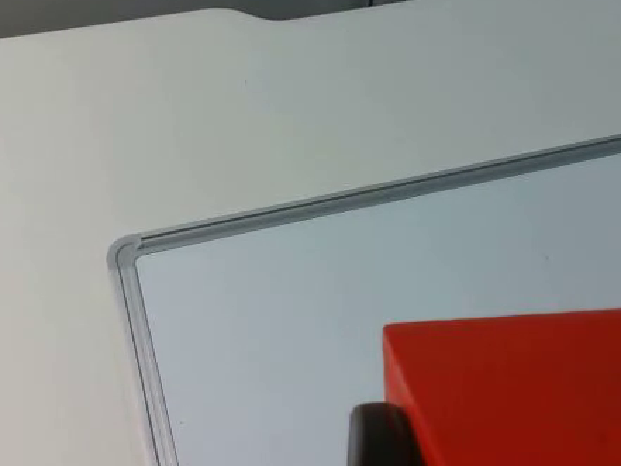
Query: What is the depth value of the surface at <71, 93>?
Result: 64.0 cm
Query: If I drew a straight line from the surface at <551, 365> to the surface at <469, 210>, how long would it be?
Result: 47.2 cm
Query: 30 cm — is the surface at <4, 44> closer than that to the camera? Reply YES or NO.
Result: NO
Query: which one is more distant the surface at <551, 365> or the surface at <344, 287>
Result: The surface at <344, 287>
